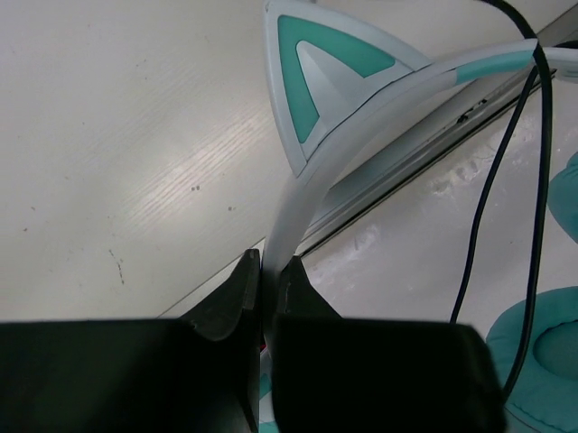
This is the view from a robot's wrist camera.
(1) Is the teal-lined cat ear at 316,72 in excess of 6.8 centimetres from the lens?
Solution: Yes
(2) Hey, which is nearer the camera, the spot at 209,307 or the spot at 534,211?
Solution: The spot at 209,307
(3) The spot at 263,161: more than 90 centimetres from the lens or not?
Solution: No
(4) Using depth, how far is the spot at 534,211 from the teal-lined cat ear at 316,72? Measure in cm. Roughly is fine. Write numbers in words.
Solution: Thirty-six centimetres
